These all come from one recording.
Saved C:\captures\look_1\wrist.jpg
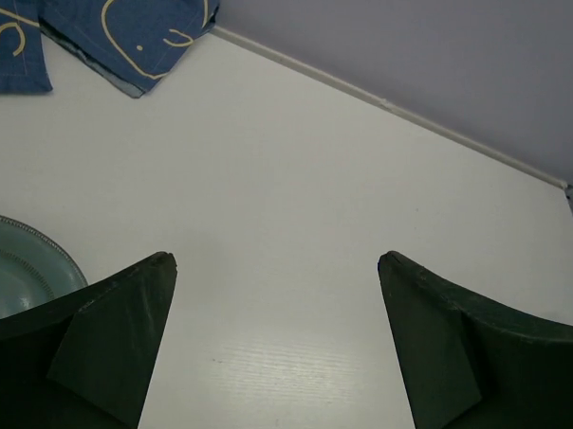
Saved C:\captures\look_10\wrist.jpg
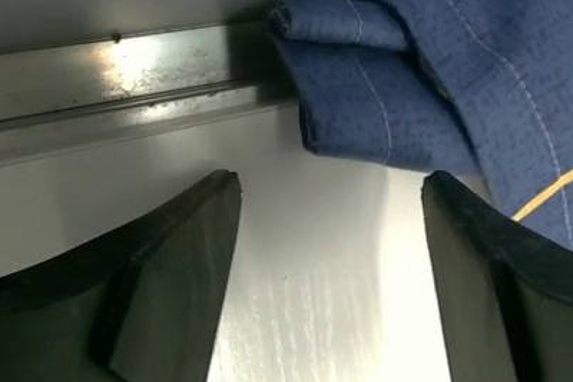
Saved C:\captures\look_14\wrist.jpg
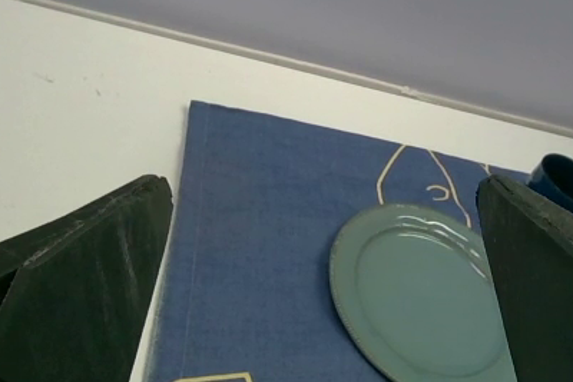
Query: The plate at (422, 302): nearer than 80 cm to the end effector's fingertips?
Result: Yes.
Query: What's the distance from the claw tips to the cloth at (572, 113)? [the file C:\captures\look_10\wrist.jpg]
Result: My estimate: 7.7 cm.
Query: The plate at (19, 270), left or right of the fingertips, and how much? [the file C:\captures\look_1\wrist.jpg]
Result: 22.4 cm to the left or so.
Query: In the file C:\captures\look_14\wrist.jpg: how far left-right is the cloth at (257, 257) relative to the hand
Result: Should be 7.6 cm to the left.
